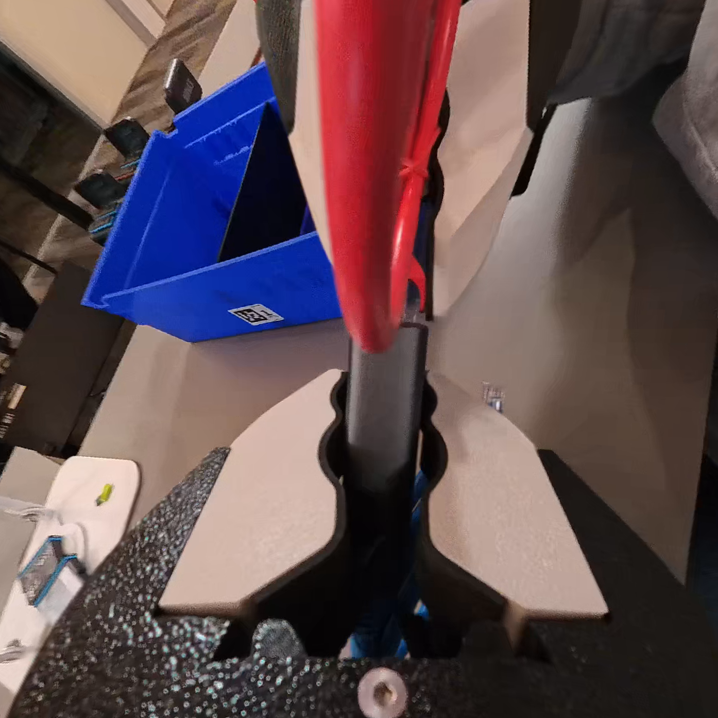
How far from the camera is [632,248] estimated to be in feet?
0.821

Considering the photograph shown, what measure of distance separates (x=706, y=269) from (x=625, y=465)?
0.117 m

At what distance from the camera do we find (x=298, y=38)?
0.440 ft

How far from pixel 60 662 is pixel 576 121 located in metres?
0.388

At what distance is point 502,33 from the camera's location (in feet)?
0.410

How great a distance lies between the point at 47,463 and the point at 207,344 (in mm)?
288

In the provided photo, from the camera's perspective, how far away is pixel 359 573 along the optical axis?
0.303 ft

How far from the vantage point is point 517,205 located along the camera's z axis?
31.1 cm

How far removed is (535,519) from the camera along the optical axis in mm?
73

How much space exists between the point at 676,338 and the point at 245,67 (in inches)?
29.02

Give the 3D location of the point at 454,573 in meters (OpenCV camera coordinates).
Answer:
(0.016, 0.035, 0.063)

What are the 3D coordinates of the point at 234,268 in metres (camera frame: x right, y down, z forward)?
(-0.084, -0.059, 0.298)

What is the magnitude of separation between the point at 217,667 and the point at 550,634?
4.6 cm

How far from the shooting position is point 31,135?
351.1cm

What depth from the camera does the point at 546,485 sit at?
0.080 m

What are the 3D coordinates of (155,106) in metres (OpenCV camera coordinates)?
(-1.493, -1.830, 3.422)

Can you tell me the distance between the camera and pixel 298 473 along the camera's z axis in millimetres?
85
